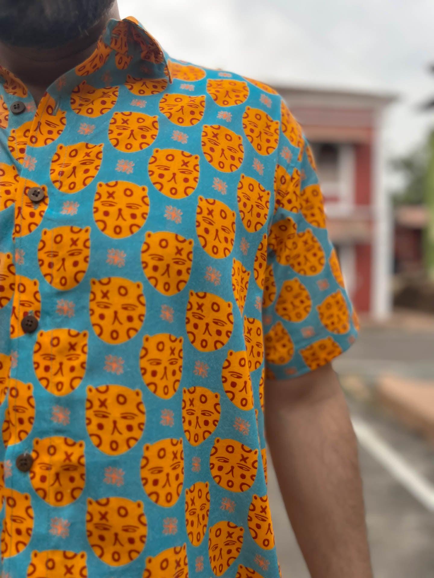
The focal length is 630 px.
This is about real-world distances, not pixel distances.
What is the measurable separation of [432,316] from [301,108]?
26.5ft

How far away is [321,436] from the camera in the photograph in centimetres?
104

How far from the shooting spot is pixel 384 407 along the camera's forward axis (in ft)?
21.5

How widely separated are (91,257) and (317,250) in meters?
0.39

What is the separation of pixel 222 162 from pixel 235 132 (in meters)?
0.07

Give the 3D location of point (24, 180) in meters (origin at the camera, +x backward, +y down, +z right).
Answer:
(-0.82, -0.14, -0.25)

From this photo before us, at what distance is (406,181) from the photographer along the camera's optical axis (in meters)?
47.1

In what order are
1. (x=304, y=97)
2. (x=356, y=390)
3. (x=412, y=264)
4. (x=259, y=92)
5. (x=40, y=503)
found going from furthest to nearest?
(x=412, y=264), (x=304, y=97), (x=356, y=390), (x=259, y=92), (x=40, y=503)

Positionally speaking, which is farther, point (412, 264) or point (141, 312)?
point (412, 264)

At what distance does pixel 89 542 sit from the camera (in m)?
0.79

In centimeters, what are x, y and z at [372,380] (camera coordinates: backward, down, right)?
(-811, 118, 201)

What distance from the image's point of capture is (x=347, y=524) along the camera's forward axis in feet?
3.36

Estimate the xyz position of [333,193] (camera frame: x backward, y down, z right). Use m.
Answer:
(-16.12, -2.44, 2.98)

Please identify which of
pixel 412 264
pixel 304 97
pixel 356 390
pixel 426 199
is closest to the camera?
pixel 356 390

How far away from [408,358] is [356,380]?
2754 millimetres

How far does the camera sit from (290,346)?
1.02m

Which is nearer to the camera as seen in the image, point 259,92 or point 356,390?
point 259,92

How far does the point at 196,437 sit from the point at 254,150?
1.40ft

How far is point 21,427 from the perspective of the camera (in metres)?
0.79

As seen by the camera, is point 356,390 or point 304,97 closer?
point 356,390

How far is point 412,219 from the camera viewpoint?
32219mm

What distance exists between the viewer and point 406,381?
7246mm

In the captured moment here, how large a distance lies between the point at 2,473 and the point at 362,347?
11.1 metres
